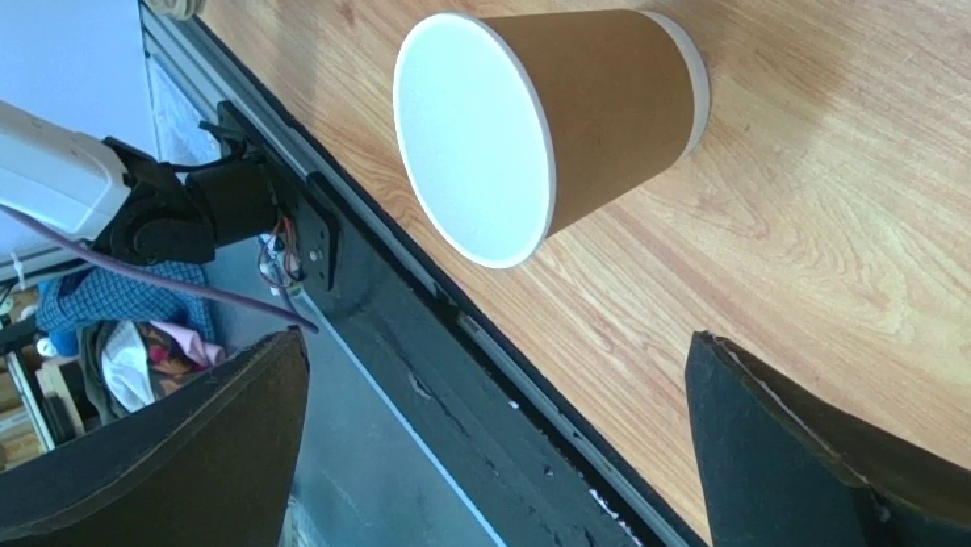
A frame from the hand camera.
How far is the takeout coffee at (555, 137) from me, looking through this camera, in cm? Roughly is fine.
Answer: 26
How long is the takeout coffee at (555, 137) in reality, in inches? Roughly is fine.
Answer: 4
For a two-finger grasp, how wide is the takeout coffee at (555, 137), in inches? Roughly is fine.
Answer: 3
